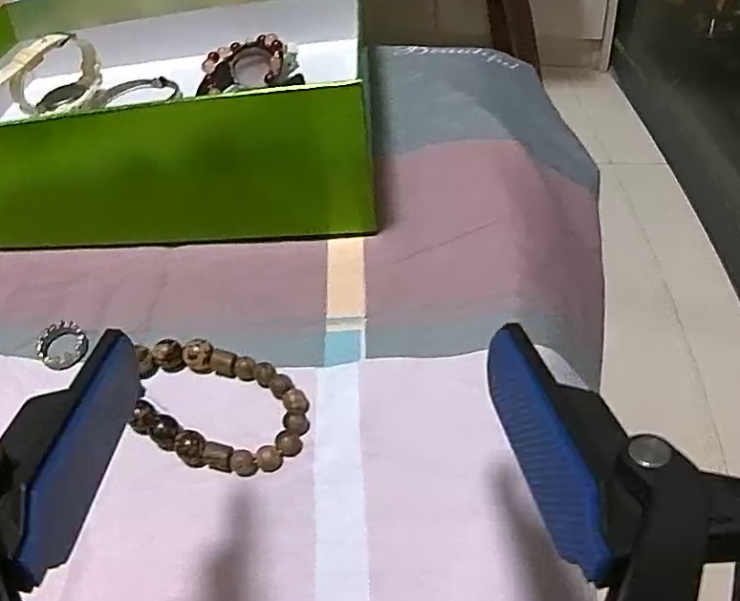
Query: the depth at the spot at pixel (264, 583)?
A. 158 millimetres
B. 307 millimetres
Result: A. 158 millimetres
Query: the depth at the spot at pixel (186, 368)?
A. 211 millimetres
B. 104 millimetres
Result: A. 211 millimetres
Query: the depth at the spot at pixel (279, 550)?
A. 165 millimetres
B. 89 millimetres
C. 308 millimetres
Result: A. 165 millimetres
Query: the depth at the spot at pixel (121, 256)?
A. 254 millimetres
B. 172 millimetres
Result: A. 254 millimetres
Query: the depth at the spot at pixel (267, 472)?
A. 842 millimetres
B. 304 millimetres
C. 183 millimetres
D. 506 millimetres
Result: C. 183 millimetres
